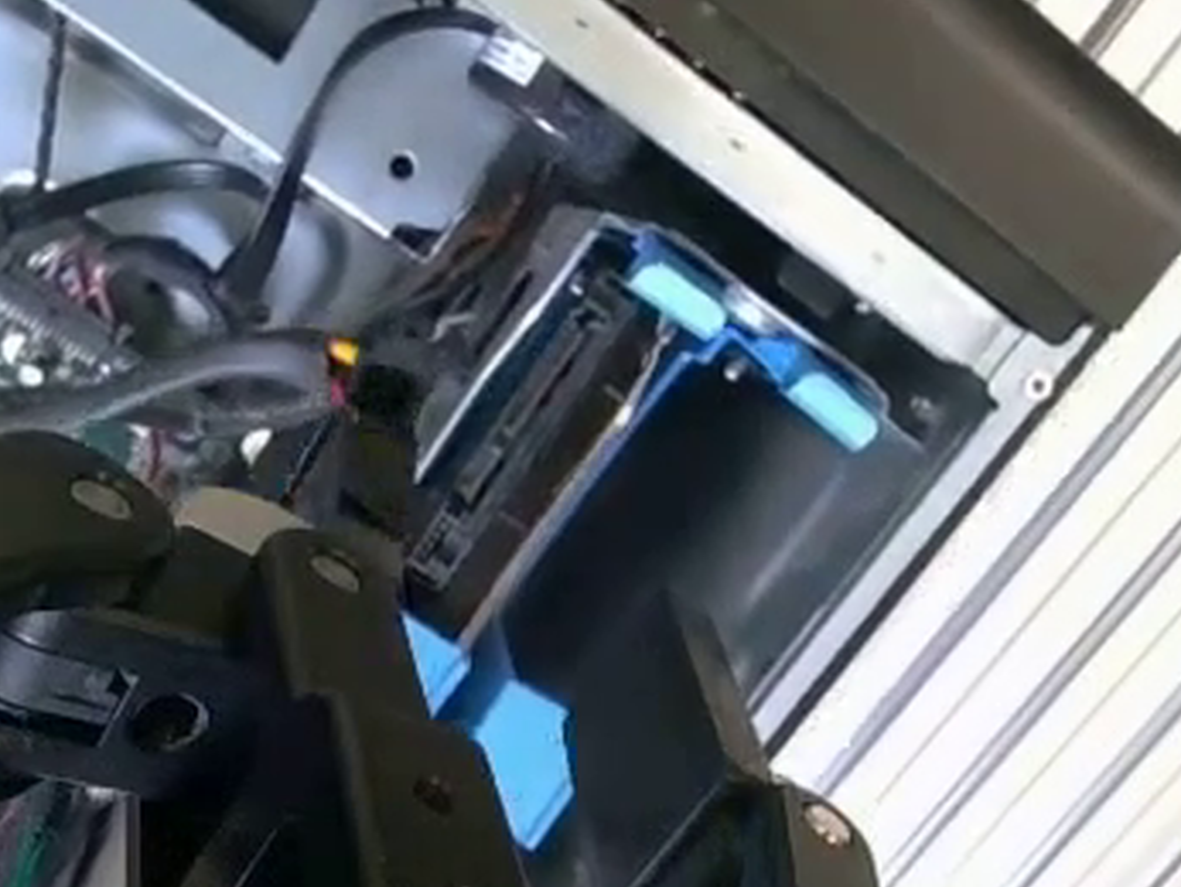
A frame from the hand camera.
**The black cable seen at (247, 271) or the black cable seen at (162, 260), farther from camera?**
The black cable seen at (162, 260)

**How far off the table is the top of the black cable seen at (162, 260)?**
0.023m

